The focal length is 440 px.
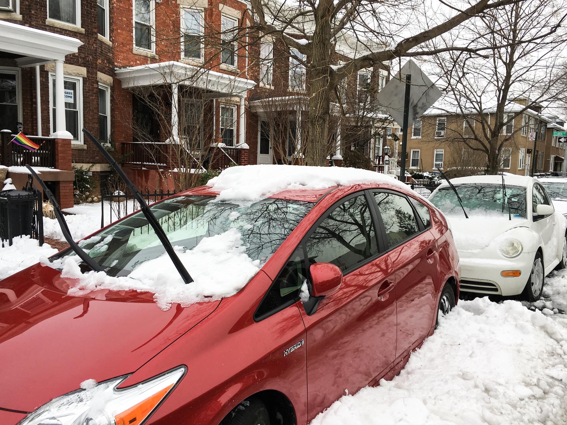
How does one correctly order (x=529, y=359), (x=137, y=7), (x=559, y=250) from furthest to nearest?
(x=137, y=7) → (x=559, y=250) → (x=529, y=359)

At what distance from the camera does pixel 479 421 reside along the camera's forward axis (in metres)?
2.85

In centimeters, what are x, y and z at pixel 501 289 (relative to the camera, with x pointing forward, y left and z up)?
(541, -265, -94)

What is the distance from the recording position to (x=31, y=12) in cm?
1370

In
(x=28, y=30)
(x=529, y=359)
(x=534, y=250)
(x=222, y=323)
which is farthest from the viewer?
(x=28, y=30)

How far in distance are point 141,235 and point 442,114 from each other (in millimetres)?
27558

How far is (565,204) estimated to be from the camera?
32.1ft

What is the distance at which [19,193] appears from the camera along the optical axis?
7961 mm

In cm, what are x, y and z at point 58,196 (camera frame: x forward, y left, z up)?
(1276, 648, 47)

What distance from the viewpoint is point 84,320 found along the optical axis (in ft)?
7.00

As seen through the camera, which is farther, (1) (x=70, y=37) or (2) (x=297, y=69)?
(2) (x=297, y=69)

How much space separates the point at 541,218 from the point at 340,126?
27.5 feet

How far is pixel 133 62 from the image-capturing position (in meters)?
17.1

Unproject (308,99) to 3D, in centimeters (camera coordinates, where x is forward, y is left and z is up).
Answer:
(1144, -65, 291)

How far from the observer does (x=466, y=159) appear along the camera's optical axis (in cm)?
2747

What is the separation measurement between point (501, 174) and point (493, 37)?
2.50m

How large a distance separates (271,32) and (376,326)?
5.29 m

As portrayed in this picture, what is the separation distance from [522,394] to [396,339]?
103 cm

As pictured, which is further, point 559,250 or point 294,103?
point 294,103

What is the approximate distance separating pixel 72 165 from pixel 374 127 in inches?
497

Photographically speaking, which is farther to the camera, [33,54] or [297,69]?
[297,69]

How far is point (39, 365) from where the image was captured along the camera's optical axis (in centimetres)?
188

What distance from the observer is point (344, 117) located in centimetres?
1091
